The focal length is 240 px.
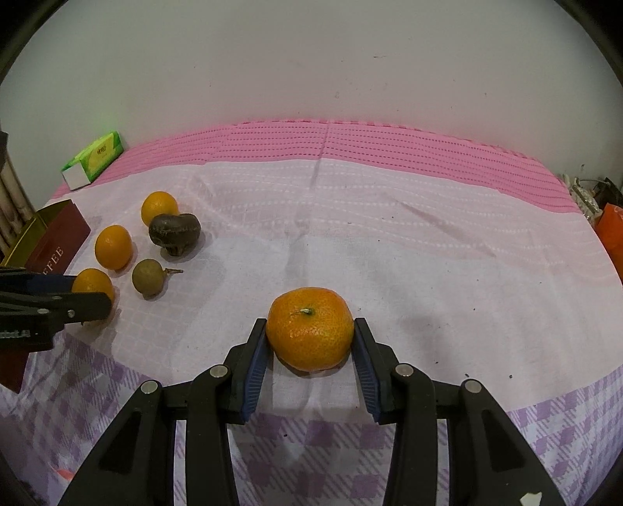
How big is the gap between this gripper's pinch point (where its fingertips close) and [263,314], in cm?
2.9

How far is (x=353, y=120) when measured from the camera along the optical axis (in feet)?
1.09

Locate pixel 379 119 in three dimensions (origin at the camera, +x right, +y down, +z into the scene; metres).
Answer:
(0.112, -0.231, 0.325)

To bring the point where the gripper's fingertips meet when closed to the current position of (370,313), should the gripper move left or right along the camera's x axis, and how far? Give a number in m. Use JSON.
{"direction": "right", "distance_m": 0.033}

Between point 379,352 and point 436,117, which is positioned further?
point 436,117

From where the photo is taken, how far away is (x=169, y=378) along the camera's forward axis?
10.7 centimetres

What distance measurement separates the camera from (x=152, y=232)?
148 millimetres

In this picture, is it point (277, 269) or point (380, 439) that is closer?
point (380, 439)

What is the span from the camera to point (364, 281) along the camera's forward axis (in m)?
0.14

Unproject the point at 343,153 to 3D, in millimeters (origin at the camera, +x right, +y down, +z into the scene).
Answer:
(40, -130, 261)

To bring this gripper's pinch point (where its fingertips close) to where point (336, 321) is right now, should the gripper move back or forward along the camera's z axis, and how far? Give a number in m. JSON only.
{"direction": "back", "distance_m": 0.029}

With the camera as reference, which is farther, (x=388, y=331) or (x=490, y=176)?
(x=490, y=176)

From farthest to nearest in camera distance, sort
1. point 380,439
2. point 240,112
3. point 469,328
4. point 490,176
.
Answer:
point 240,112, point 490,176, point 469,328, point 380,439

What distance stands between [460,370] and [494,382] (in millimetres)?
27

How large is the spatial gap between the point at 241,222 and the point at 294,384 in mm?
130

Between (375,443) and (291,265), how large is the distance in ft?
0.38

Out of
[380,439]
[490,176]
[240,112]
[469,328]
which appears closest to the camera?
[380,439]

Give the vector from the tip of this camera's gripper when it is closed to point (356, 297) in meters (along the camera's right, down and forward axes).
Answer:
(0.026, -0.016, 0.009)

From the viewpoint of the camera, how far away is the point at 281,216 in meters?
0.19

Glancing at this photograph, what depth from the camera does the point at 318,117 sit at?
1.108 feet

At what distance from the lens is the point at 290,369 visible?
111mm

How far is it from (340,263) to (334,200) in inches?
2.72

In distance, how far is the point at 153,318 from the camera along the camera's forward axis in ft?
0.43

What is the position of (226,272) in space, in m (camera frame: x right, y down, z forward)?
(-0.056, 0.006, 0.154)

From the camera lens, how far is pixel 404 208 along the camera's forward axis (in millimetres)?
191

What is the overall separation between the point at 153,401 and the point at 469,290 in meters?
0.18

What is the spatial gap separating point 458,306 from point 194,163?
1.068 feet
